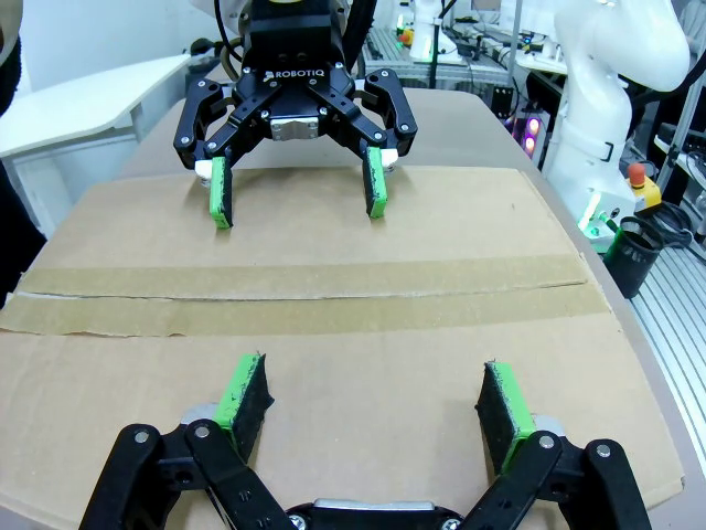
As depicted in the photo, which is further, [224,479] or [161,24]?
[161,24]

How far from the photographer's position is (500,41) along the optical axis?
1667 millimetres

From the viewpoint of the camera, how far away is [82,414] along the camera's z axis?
0.434ft

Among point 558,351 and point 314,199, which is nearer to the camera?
point 558,351

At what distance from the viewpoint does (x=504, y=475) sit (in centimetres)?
7.9

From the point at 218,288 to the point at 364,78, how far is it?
0.171 meters

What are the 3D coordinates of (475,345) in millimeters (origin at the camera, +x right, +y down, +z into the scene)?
(54, 33, 170)

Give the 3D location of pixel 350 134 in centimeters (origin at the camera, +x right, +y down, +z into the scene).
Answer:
(-0.3, -8.5, 24.1)

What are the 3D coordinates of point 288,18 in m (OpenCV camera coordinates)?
(-0.041, -0.157, 0.213)

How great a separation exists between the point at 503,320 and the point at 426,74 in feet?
4.855

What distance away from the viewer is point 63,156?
128.2 centimetres

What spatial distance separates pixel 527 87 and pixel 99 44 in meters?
2.260

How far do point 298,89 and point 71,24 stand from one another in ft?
6.181

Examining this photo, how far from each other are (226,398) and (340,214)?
0.498 ft

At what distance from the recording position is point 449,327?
0.586ft

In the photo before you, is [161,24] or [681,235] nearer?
[681,235]

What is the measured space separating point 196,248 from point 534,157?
2137mm

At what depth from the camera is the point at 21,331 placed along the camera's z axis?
16.5 centimetres

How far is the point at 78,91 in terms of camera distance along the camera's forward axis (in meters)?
0.919

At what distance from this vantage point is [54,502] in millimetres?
100

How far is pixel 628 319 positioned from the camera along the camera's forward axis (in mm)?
310

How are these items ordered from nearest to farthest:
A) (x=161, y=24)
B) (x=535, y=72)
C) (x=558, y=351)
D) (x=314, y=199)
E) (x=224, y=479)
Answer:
(x=224, y=479), (x=558, y=351), (x=314, y=199), (x=535, y=72), (x=161, y=24)

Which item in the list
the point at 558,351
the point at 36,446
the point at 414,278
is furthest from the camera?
the point at 414,278
